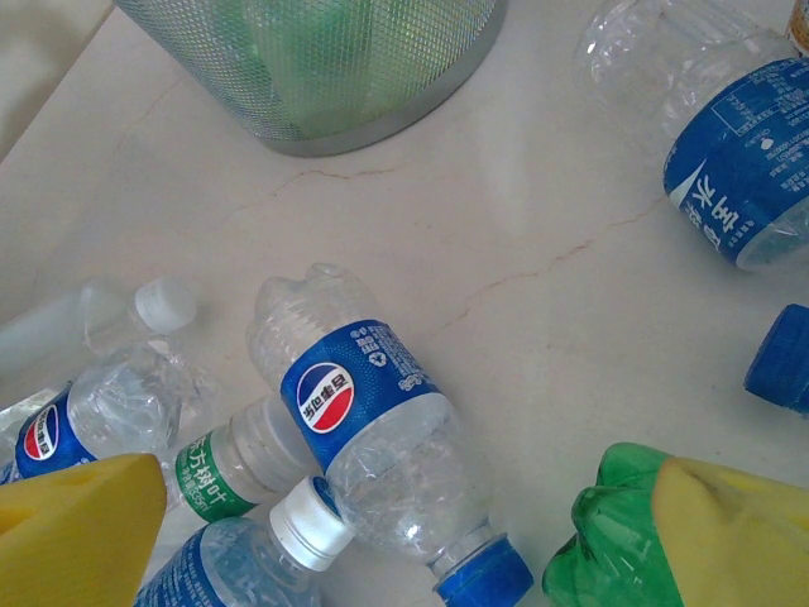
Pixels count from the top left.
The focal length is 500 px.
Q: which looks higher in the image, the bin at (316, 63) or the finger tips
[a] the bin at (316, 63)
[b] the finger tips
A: a
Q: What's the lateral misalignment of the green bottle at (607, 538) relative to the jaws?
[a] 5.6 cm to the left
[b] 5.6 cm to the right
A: b
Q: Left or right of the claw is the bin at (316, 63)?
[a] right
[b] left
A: b
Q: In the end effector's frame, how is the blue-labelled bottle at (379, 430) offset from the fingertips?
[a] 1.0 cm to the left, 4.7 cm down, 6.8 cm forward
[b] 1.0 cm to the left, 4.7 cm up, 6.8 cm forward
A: a
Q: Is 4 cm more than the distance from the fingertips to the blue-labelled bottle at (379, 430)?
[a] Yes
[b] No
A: b
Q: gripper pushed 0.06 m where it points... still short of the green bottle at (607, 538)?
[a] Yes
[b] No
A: b
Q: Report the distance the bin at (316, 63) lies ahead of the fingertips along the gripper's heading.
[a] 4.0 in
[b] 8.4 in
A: b
